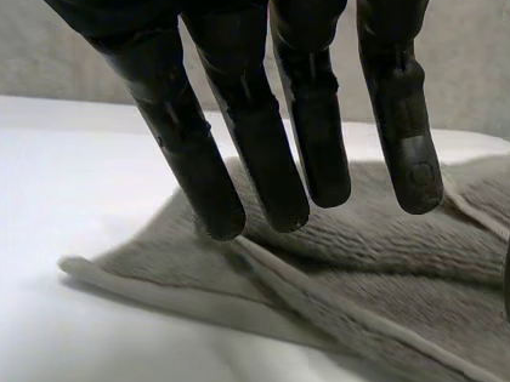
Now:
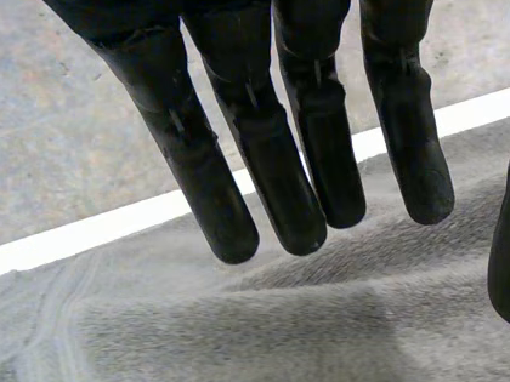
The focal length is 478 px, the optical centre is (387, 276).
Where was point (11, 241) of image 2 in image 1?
out of view
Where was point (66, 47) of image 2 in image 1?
out of view
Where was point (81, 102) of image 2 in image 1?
out of view
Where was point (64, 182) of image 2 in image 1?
out of view
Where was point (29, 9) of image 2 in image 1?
out of view
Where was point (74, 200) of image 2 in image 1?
out of view
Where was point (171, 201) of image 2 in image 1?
out of view
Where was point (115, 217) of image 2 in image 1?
out of view
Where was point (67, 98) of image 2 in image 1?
out of view
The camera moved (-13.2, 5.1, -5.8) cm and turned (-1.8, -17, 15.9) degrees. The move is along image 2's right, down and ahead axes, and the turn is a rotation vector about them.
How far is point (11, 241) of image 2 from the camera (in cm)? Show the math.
Same point in image 1: out of view, so can't triangulate
Estimated depth: about 57.9 cm
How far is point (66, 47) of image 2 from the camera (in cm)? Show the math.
Same point in image 1: out of view, so can't triangulate
Estimated depth: about 53.6 cm
